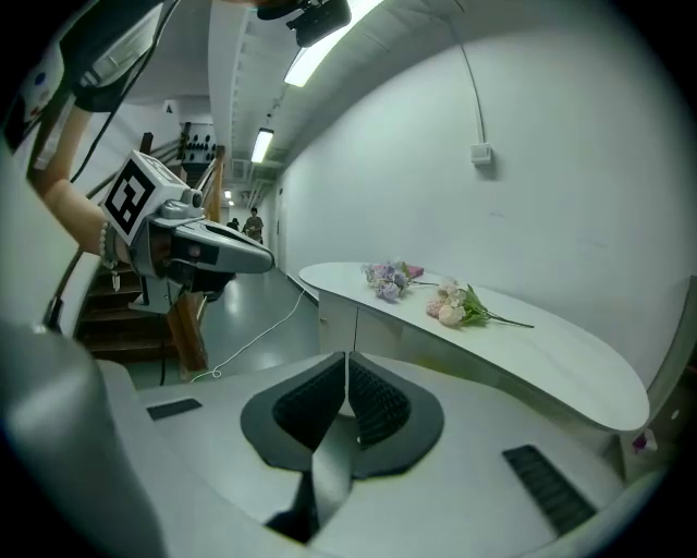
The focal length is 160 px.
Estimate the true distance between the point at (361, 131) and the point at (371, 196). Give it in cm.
62.4 centimetres or so.
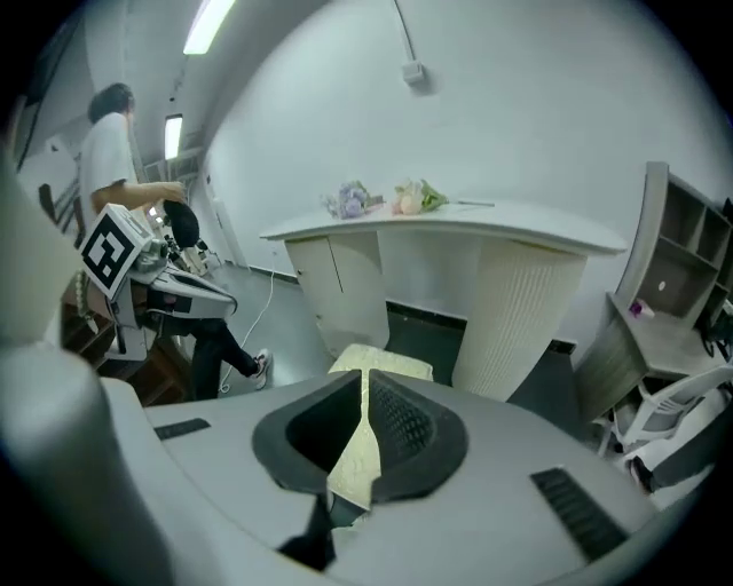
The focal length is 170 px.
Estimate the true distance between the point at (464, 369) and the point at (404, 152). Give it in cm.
94.3 centimetres or so.
